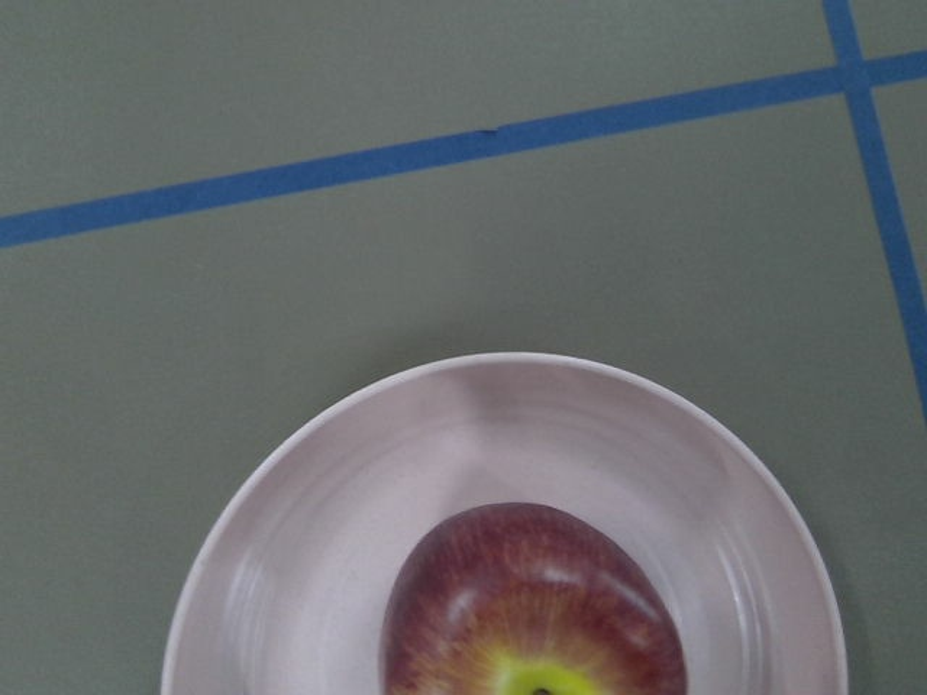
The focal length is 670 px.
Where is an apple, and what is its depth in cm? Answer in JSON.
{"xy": [516, 600], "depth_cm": 15.5}
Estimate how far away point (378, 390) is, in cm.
19.8
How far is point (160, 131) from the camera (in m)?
0.23
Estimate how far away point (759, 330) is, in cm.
23.2
